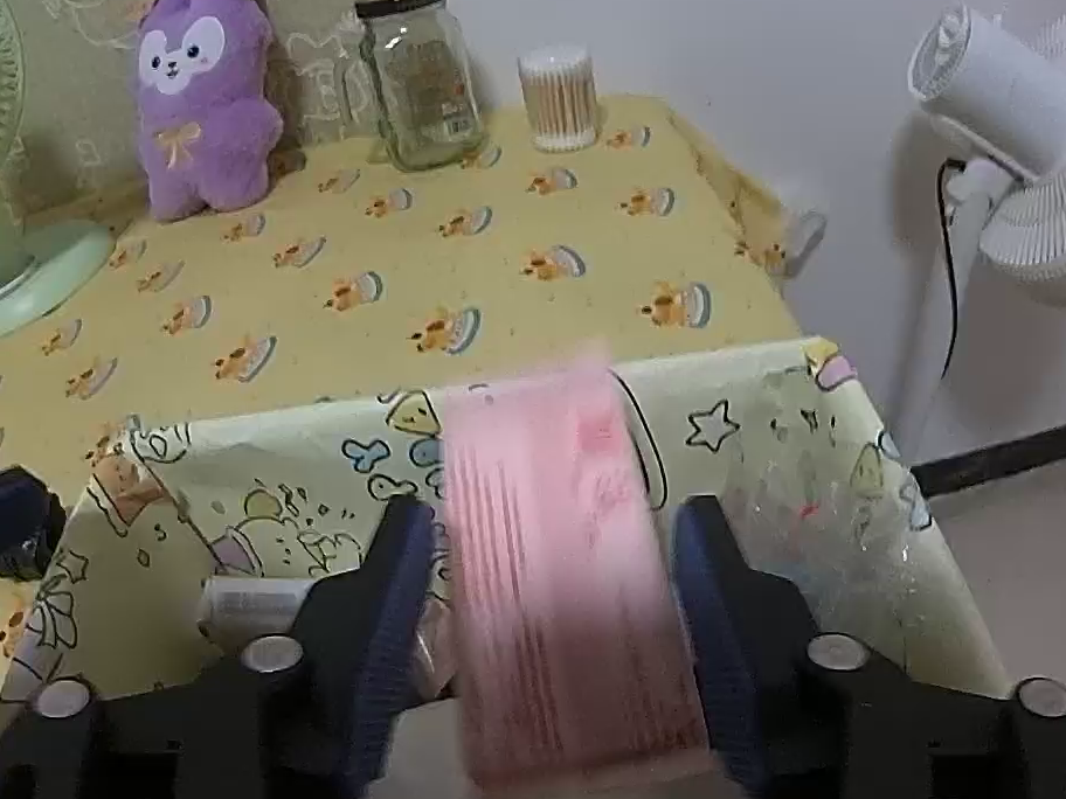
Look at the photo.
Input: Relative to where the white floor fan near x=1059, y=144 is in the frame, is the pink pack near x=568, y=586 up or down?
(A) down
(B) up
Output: A
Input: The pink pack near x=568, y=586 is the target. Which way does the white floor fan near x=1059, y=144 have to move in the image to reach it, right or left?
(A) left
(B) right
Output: A
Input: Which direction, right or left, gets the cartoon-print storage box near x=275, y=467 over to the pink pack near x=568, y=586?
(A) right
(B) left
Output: A
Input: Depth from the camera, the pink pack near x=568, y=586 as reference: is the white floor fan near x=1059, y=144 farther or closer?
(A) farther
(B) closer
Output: A
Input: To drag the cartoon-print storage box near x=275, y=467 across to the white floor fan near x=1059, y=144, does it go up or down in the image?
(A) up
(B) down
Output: A
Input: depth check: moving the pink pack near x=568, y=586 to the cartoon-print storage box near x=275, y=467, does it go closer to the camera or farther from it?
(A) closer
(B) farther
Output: B
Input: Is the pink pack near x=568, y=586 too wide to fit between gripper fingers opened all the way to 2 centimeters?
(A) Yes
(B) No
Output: A
